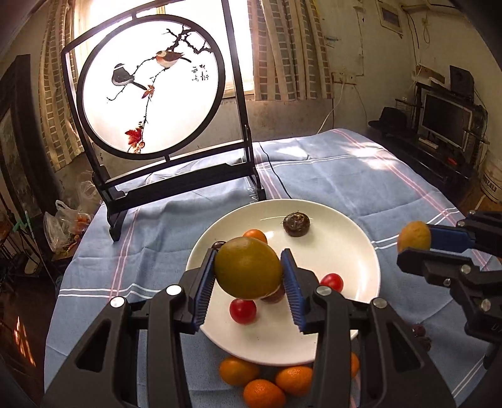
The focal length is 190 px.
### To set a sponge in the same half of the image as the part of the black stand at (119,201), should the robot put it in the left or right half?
left

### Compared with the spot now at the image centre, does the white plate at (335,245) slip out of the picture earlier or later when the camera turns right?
later

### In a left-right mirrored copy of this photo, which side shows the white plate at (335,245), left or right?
left

